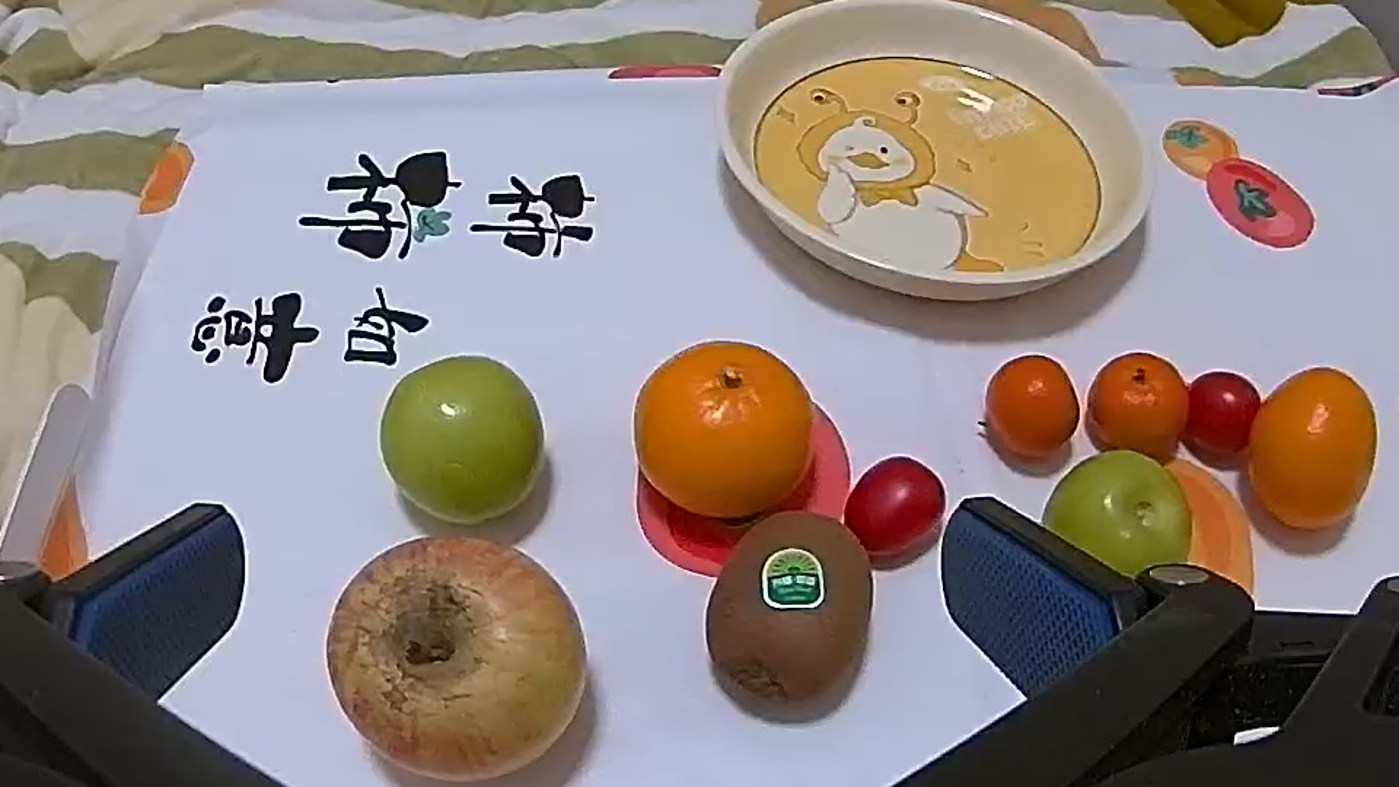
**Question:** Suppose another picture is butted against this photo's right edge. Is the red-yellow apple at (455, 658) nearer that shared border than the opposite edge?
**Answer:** no

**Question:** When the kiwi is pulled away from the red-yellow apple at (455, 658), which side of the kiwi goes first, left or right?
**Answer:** right

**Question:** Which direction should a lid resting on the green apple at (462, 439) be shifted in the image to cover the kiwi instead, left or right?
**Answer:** right

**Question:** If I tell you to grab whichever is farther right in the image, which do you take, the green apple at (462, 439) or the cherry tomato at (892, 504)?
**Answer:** the cherry tomato

